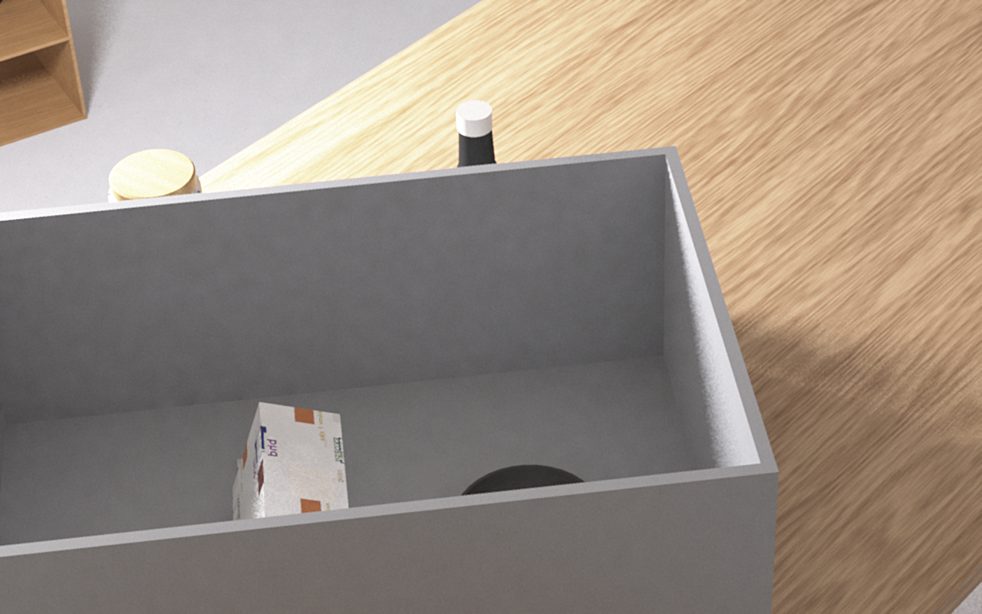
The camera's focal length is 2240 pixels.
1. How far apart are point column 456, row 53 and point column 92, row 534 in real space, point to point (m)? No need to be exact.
0.8
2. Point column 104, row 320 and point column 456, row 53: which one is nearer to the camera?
point column 104, row 320
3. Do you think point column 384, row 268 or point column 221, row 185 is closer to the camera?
point column 384, row 268
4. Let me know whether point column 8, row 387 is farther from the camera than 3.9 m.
No
